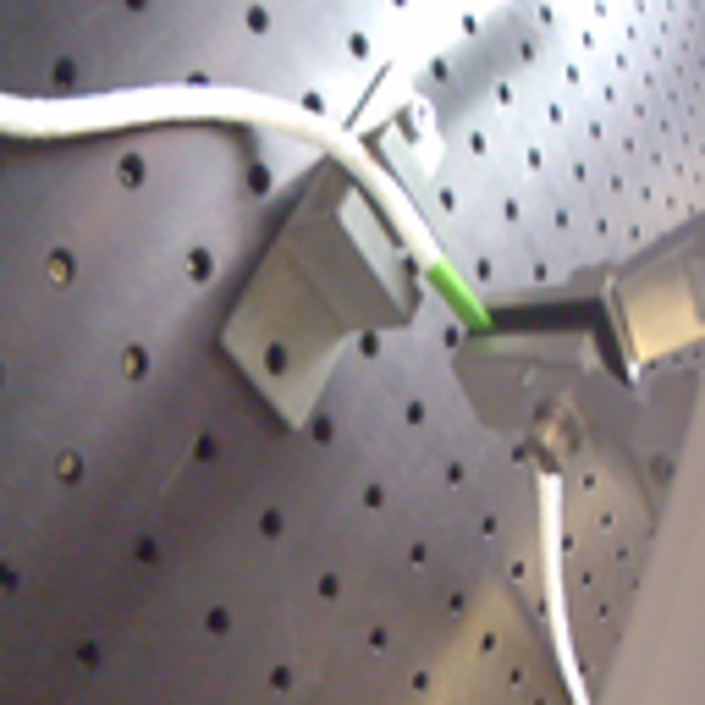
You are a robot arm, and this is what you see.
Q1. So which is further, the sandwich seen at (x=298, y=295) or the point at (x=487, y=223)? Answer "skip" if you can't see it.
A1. skip

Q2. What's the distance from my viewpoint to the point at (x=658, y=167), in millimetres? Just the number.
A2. 290

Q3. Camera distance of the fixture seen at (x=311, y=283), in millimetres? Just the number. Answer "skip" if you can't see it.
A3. 157

